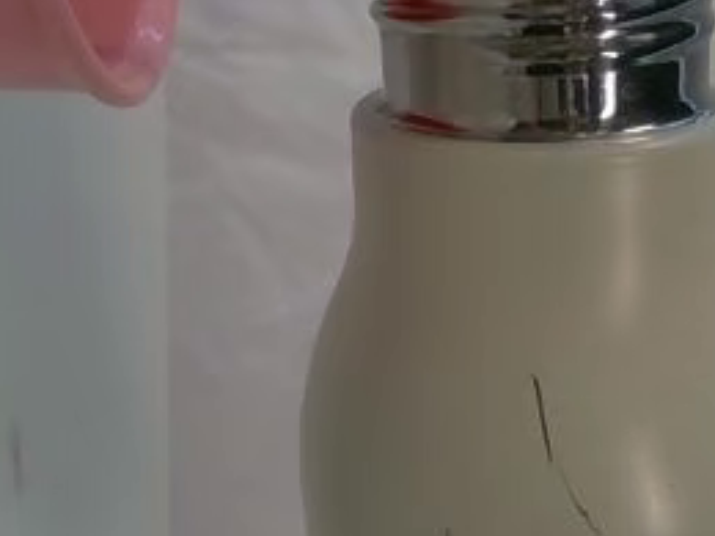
camera to pixel column 237, row 281 distance pls
(in centimetres) Just the number.
54.4
Please tell me the depth of pixel column 578, row 224 as seen from the camera. (in centimetres) Just the number.
11.7
How far does the camera sit from pixel column 463, row 512? (in centimetres) Just the number.
12.9
hey which is further back, pixel column 268, row 424 or pixel column 452, row 166
pixel column 268, row 424
how far between pixel column 452, row 166 and pixel column 636, row 498
(in centimetres) Just the number.
4.4
If I'm looking through this camera, how far away is pixel column 636, row 498? (in centimetres) Just the number.
12.3
Determine whether pixel column 435, row 202 is positioned at a distance of less than 20 cm from the camera.
Yes
Measure the straight-line distance from pixel column 435, row 202 to pixel column 578, row 224. (in centimetres) Just the number.
1.7
